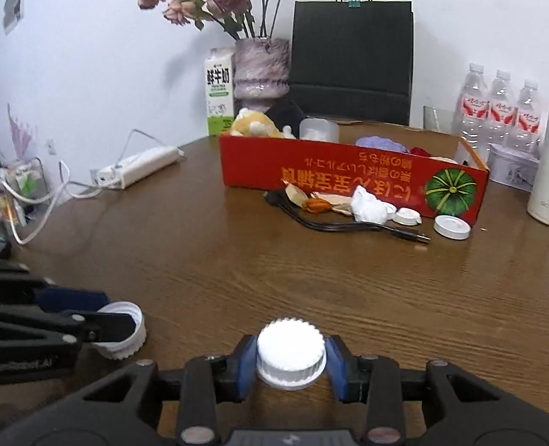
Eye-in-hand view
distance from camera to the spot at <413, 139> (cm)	49.2
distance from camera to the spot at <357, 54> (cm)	55.1
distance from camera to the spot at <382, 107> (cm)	57.0
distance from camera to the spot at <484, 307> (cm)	19.6
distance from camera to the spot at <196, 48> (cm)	79.8
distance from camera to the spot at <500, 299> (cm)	20.2
